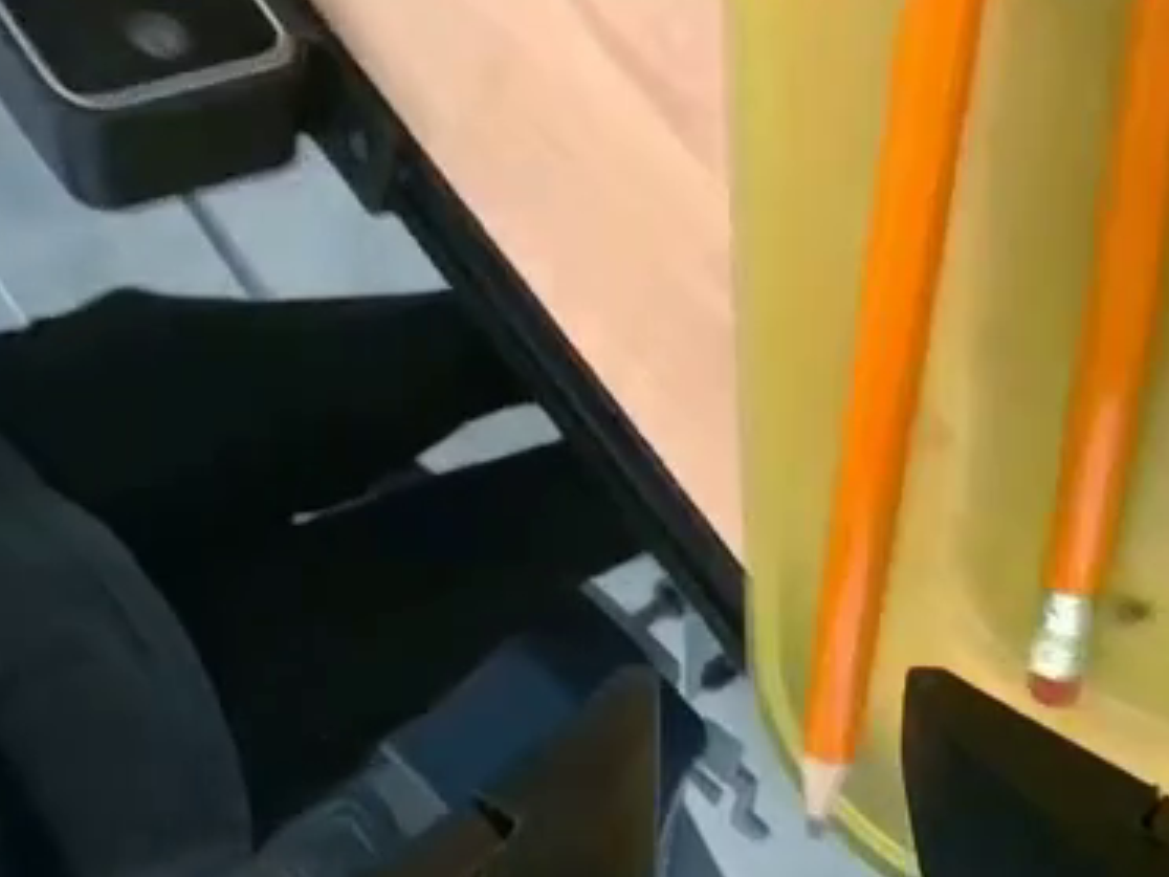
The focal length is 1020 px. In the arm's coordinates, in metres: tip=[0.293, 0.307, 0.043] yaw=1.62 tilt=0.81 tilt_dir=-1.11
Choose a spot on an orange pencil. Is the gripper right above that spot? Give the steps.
Orange pencil: at (1148, 221)
Going straight down, the gripper lands at: (1017, 522)
Gap right in the image: about 0.007 m
Gap up in the image: about 0.043 m
Image right, in the arm's axes = (cos(yaw), sin(yaw)) = (cos(1.62), sin(1.62)) = (-0.049, 0.999)
Image up, in the arm's axes = (-sin(yaw), cos(yaw)) = (-0.999, -0.049)
Move = gap right * image right + gap up * image up = 0.007 * (-0.049, 0.999) + 0.043 * (-0.999, -0.049) = (-0.043, 0.005) m
Goal = tip + move = (0.293, 0.307) + (-0.043, 0.005) = (0.250, 0.312) m
Distance to move = sqrt((-0.043)^2 + 0.005^2) = 0.043 m
Lined up (within 0.02 m)? 0.043 >= 0.02, so no
